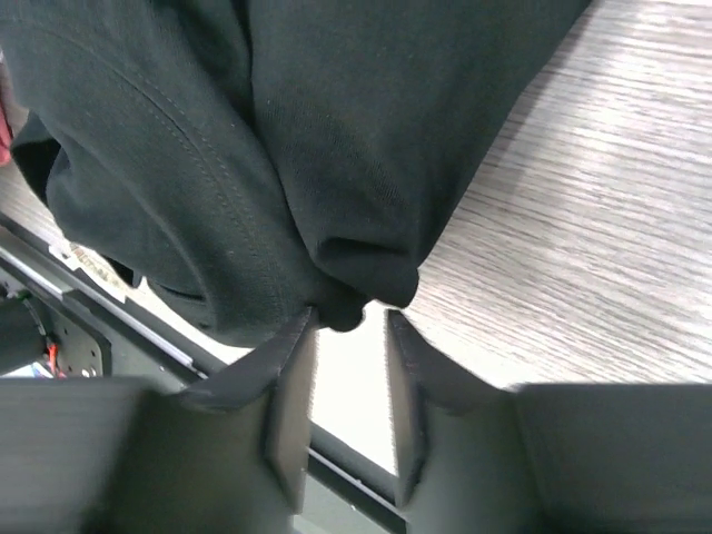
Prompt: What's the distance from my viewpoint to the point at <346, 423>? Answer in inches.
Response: 9 inches.

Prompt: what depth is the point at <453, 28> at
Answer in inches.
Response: 4 inches.

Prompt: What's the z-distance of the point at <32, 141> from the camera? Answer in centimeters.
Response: 18 centimeters.

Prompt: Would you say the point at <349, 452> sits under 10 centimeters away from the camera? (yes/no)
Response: No.

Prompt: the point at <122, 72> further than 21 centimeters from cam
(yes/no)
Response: No.

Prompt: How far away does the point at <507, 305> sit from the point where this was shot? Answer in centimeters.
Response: 16 centimeters.

